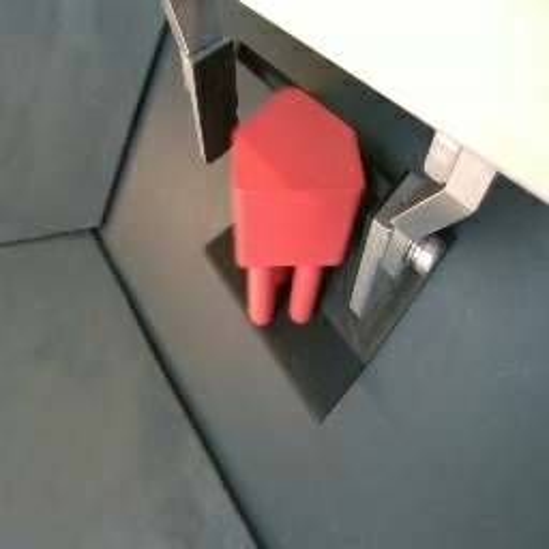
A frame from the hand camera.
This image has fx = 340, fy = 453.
range delta the point at 155,314 minus the point at 234,316 (mm): 57
range delta the point at 200,282 minus the point at 434,346 (mm): 102
range delta the point at 206,460 minus the point at 477,374 (mm): 106
the point at 284,249 distance from viewpoint (mm): 155
